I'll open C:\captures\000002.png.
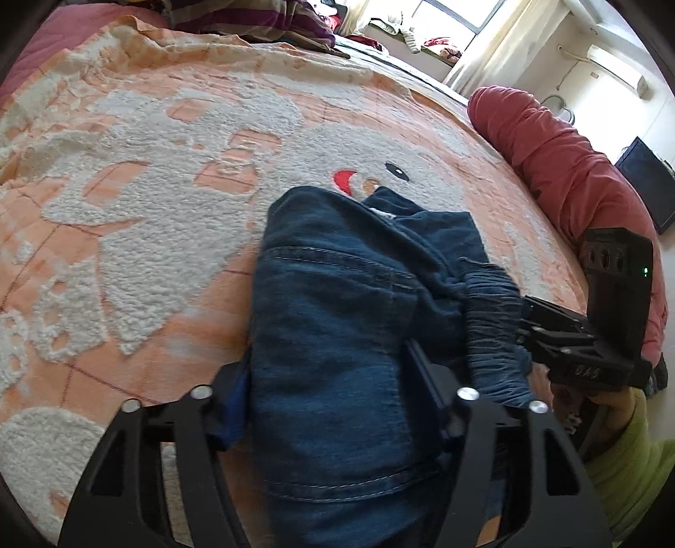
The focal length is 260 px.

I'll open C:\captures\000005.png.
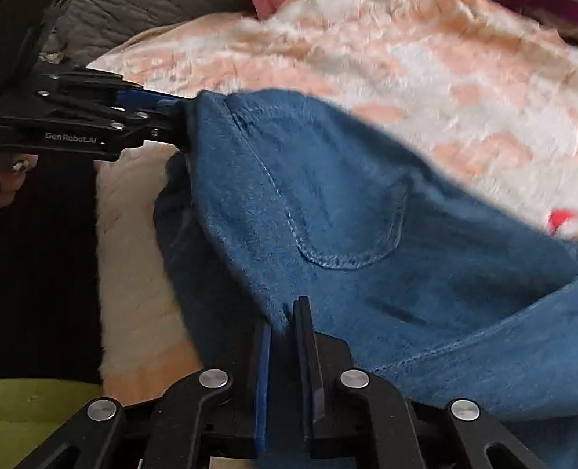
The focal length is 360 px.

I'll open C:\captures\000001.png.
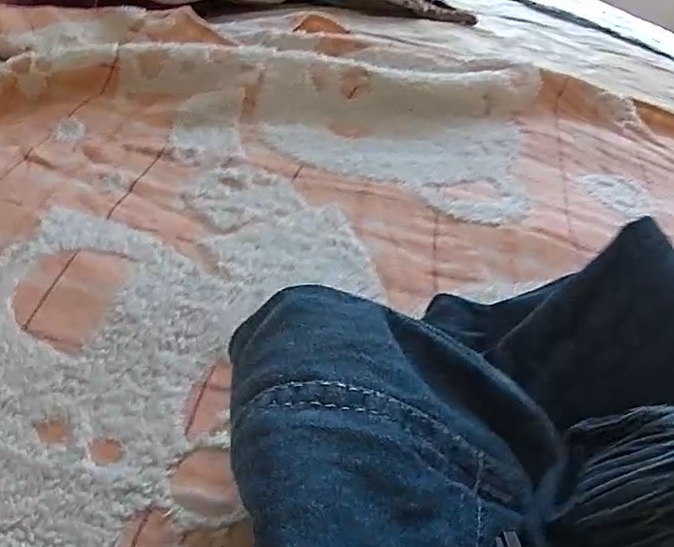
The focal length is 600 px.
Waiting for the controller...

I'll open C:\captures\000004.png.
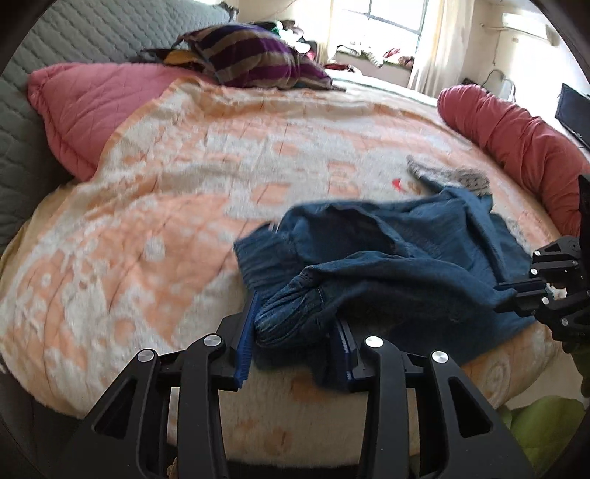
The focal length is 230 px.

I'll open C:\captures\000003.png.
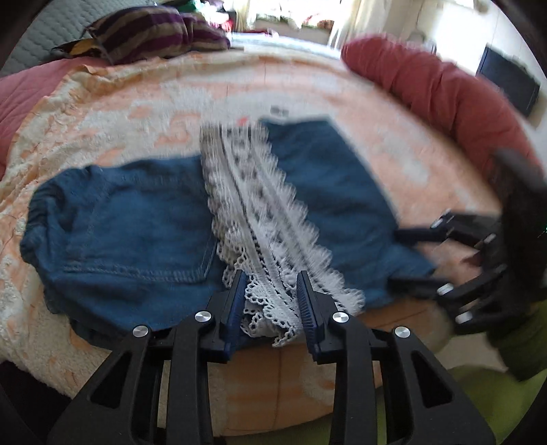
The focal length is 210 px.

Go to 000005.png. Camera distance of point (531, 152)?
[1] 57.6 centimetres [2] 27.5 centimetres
[2]
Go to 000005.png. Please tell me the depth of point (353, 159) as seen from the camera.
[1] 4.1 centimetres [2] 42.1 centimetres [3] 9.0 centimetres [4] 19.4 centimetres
[4]
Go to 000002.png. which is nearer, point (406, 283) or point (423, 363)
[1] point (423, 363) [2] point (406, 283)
[1]
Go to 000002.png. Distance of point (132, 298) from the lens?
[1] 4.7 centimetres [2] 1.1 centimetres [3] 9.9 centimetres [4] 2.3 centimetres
[3]
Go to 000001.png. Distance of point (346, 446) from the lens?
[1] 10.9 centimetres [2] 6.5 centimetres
[1]
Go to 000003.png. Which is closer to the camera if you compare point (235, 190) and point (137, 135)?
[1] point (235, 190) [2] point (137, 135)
[1]
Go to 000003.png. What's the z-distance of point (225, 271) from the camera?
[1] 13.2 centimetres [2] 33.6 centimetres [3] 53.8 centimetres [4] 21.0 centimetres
[1]
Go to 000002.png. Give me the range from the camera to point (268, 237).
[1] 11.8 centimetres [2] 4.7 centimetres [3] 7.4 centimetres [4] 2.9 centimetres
[1]
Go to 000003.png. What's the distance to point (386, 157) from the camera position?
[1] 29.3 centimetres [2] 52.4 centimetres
[1]
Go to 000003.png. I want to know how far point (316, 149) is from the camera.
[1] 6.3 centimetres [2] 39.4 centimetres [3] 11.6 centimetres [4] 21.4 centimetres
[4]
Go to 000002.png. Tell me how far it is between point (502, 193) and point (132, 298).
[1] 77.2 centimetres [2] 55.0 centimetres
[2]
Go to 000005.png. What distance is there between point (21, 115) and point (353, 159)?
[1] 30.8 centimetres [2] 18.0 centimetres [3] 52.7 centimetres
[2]
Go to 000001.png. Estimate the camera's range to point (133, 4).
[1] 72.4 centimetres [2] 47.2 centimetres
[2]
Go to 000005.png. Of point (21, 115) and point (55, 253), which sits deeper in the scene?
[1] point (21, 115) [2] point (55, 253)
[2]
